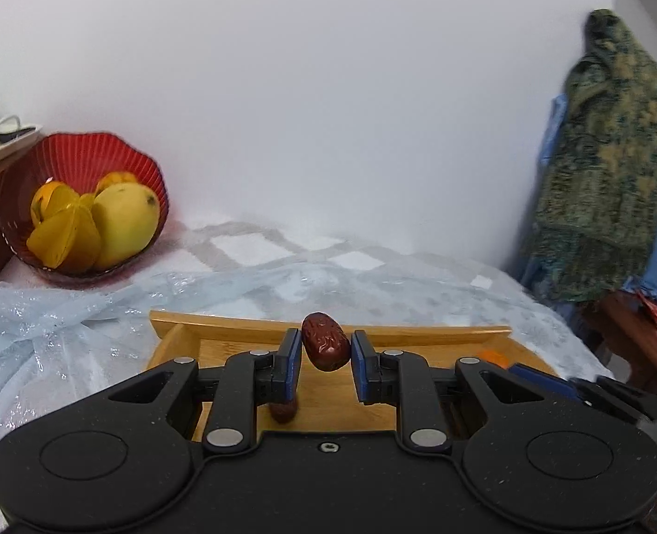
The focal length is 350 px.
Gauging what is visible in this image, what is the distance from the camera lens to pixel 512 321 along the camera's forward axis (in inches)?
18.21

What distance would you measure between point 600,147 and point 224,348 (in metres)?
0.762

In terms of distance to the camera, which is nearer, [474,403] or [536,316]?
[474,403]

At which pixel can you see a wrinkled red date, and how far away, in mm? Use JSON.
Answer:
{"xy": [325, 343], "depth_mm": 143}

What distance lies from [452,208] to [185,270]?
503mm

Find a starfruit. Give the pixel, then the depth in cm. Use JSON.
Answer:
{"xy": [68, 239], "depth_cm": 25.5}

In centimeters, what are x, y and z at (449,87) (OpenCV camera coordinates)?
(20.7, -30.4, 50.9)

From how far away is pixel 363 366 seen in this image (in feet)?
0.362

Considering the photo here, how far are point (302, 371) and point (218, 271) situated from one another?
0.174 m

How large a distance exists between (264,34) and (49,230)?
0.377m

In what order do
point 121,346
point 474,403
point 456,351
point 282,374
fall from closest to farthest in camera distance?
point 474,403
point 282,374
point 121,346
point 456,351

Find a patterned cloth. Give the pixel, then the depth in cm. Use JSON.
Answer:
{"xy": [610, 170], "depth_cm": 51.7}

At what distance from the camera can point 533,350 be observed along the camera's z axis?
15.81 inches

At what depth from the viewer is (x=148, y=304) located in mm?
283

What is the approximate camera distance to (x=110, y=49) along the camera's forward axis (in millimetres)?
350

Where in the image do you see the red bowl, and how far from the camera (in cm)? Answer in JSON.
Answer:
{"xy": [84, 170], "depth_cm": 36.2}

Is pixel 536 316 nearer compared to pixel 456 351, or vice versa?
pixel 456 351

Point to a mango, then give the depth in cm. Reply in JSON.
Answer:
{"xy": [126, 221], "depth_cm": 30.5}

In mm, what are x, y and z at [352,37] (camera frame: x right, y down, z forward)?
(36, -340, 435)

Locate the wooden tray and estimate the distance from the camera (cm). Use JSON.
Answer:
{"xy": [237, 328], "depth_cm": 27.6}

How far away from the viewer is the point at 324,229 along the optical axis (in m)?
0.601

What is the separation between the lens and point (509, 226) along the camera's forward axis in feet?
2.322

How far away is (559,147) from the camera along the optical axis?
57.8cm
